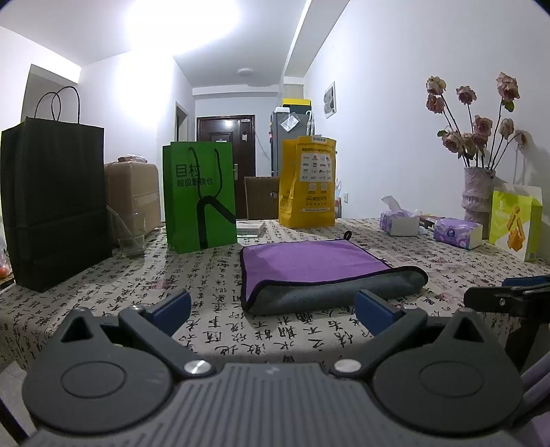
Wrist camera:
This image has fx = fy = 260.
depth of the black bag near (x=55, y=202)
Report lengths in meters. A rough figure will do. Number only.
0.36
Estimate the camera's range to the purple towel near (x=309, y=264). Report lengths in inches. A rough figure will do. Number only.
20
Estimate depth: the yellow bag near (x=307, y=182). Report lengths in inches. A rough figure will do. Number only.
32
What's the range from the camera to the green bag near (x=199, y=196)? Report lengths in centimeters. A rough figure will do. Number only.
61
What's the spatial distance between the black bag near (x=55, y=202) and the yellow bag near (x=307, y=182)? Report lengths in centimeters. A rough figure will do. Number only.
71
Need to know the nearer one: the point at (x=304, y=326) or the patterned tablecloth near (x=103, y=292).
point at (x=304, y=326)
